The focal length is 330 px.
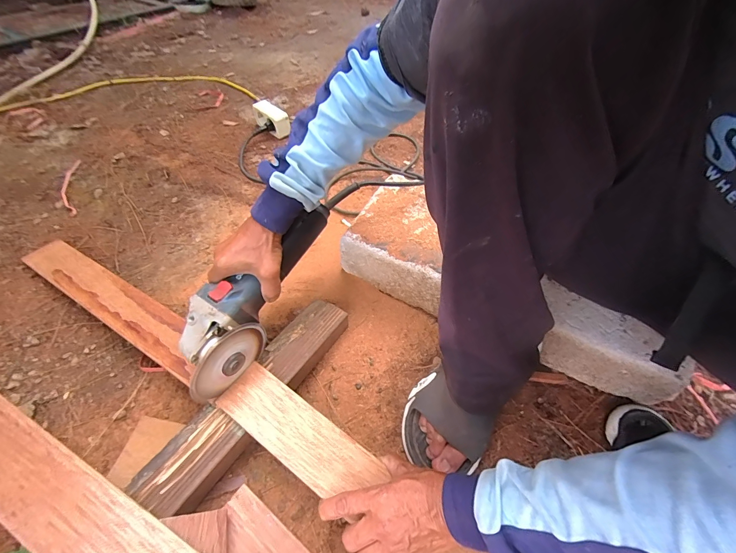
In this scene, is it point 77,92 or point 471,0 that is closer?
point 471,0

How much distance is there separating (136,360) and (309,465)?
318mm

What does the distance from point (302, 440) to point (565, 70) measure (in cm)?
40.3

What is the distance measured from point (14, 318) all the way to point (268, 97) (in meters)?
0.817

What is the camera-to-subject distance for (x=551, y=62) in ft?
0.437

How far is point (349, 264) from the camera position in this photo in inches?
21.58

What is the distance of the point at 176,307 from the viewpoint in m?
0.554

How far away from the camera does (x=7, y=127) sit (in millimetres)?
862

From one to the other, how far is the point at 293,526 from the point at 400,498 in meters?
0.152

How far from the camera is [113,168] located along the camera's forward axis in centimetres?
76.2

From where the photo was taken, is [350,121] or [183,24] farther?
[183,24]

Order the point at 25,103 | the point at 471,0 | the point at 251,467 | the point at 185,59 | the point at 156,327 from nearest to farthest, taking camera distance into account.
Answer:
1. the point at 471,0
2. the point at 251,467
3. the point at 156,327
4. the point at 25,103
5. the point at 185,59

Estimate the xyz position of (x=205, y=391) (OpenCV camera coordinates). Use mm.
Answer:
(-186, 131, 374)

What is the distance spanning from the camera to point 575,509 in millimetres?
228

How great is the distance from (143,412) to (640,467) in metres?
0.538

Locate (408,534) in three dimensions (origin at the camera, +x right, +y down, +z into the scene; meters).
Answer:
(0.038, 0.242, 0.307)

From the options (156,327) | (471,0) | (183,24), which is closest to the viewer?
(471,0)

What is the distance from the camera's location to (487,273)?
246mm

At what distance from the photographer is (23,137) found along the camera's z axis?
2.787 ft

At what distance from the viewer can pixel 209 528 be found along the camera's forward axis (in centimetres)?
33.9

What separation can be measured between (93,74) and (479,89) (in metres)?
1.476

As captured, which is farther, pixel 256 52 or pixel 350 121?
pixel 256 52

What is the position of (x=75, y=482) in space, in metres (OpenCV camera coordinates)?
(-0.288, 0.202, 0.322)
